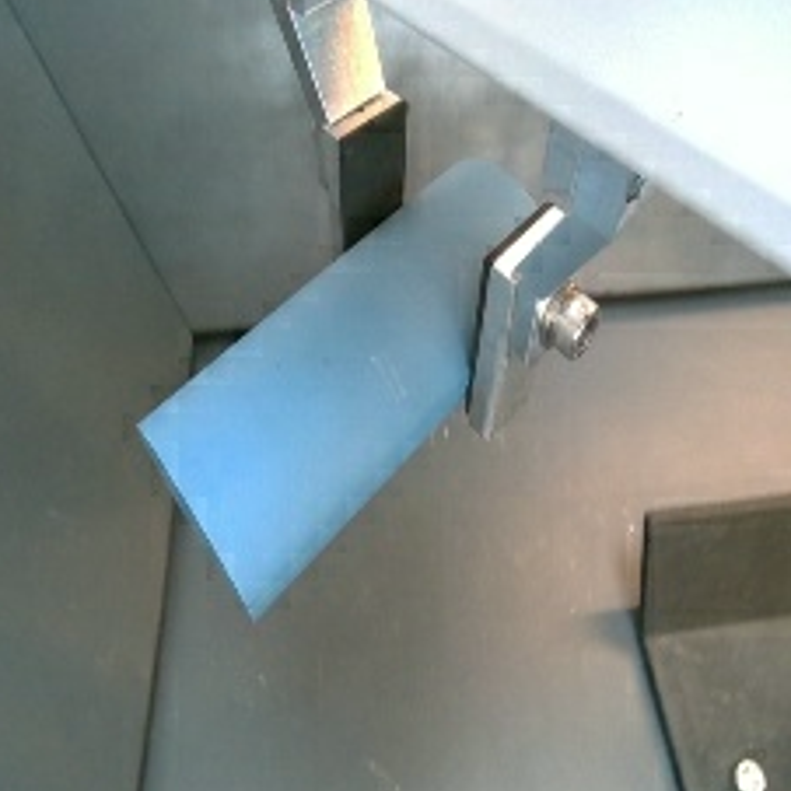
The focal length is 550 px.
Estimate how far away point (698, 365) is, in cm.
30.3
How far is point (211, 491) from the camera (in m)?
0.11
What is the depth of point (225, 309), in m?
0.30
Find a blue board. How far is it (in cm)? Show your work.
Pixel: (278, 446)
Opposite edges: (196, 522), (525, 193)
Span in pixels = √((525 − 196)² + (522 − 193)²) = 465 px
Real span ≈ 11.0 cm
Depth = focal length × real span / span in pixels = 550 × 11.0 / 465 = 13.0 cm
